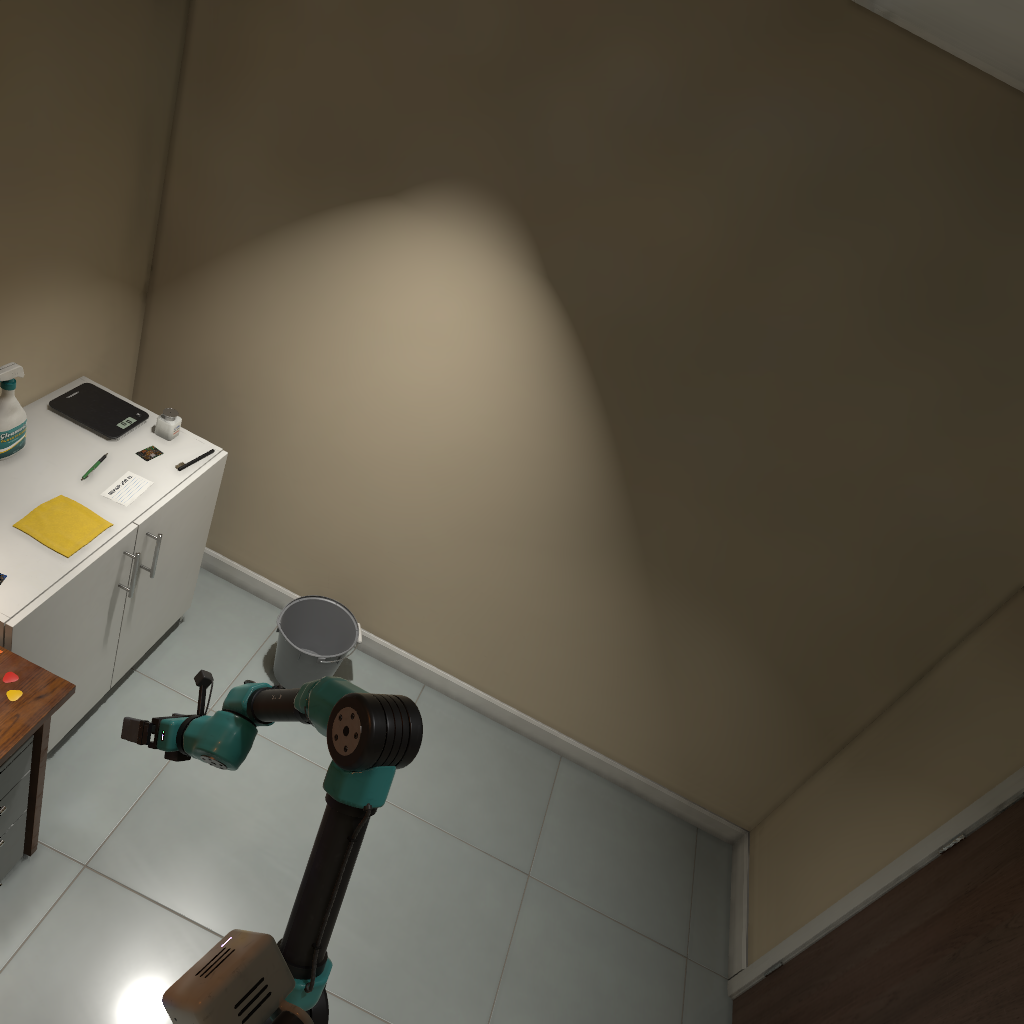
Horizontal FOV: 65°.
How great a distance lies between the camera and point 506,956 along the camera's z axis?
2.460 meters

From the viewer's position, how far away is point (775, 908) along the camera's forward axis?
8.746ft

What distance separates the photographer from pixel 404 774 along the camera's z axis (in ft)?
9.156

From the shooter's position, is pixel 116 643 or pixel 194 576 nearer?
pixel 116 643

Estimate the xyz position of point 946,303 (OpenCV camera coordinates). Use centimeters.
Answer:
(107.0, -51.4, 197.0)

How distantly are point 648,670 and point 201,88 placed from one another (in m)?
2.254

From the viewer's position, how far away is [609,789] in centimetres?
310.1

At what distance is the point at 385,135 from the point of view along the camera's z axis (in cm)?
211.4

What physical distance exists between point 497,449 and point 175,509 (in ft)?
3.155

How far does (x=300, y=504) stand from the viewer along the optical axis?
9.310ft

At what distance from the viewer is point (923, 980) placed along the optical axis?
6.316ft

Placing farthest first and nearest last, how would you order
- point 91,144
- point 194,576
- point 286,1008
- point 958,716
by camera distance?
1. point 194,576
2. point 958,716
3. point 91,144
4. point 286,1008

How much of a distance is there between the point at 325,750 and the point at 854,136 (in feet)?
7.808

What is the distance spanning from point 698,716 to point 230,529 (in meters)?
1.848

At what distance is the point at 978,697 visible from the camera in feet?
7.342

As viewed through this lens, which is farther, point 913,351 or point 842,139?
point 913,351

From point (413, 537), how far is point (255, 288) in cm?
95.1

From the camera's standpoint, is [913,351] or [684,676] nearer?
[913,351]

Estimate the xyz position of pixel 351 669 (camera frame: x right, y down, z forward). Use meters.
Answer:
(-0.609, 0.598, 3.037)

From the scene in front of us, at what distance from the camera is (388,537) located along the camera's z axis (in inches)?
110.64

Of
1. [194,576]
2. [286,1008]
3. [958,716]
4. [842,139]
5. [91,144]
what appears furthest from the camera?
[194,576]

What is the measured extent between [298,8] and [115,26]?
1.427 ft

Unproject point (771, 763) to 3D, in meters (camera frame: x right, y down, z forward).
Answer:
(0.936, 0.907, 2.884)
